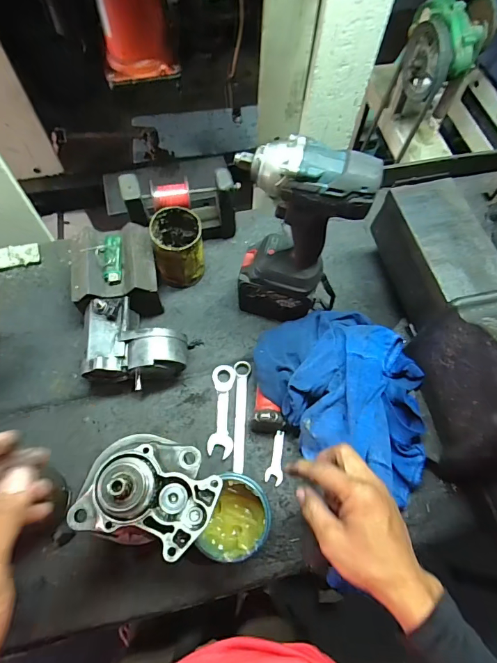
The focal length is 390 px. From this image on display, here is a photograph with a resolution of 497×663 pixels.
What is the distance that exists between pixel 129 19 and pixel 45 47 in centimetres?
170.7

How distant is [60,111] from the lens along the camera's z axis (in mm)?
1986

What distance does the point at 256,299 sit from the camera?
2.030 feet

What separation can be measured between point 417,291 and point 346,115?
397mm

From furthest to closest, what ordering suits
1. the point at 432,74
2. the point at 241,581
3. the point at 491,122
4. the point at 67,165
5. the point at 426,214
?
1. the point at 67,165
2. the point at 491,122
3. the point at 432,74
4. the point at 426,214
5. the point at 241,581

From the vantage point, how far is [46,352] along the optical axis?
0.595 metres

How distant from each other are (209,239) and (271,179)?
30.8 cm

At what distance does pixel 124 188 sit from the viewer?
541mm

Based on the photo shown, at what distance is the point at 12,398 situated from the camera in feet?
1.847

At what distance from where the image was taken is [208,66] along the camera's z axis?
7.547 ft

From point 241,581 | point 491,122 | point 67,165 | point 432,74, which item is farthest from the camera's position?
point 67,165

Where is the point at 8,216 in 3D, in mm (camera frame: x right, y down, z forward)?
(-466, -224, 756)

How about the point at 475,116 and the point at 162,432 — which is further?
the point at 475,116

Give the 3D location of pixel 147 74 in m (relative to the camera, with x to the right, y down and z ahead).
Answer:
(-0.176, -0.446, 0.678)

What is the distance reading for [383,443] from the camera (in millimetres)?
504

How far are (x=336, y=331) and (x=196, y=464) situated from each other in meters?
0.260

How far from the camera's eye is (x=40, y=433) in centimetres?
56.9

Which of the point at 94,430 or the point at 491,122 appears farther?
the point at 491,122

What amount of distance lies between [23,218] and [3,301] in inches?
8.89

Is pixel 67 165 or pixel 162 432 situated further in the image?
pixel 67 165

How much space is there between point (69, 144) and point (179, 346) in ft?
5.354

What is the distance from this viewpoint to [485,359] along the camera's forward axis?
0.395 m

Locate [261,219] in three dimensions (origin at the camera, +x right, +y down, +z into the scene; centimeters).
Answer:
(2.4, -20.5, 71.3)
